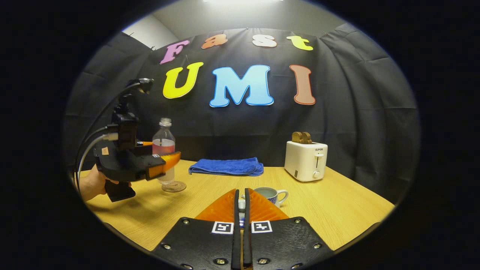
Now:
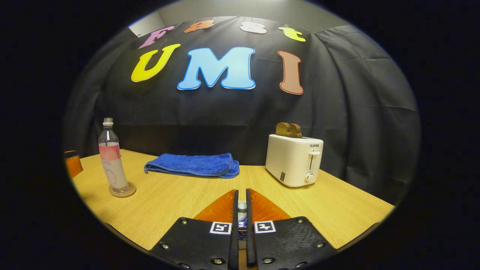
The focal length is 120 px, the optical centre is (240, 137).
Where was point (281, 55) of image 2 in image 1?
[293, 69]
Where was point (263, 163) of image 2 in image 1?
[283, 164]
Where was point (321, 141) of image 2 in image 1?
[325, 146]
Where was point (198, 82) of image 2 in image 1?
[227, 100]
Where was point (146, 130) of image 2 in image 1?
[183, 140]
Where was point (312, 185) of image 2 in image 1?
[320, 180]
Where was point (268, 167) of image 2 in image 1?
[286, 166]
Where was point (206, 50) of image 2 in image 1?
[228, 69]
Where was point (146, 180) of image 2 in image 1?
[191, 180]
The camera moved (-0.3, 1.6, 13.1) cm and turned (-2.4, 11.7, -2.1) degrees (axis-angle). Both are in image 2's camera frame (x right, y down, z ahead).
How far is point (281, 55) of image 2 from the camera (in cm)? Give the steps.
Match in image 1: (293, 69)
Lens distortion: too large to triangulate
Estimated depth ≈ 49.2 cm
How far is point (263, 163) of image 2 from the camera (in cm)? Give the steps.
Match in image 1: (283, 164)
Lens distortion: too large to triangulate
Estimated depth ≈ 53.9 cm
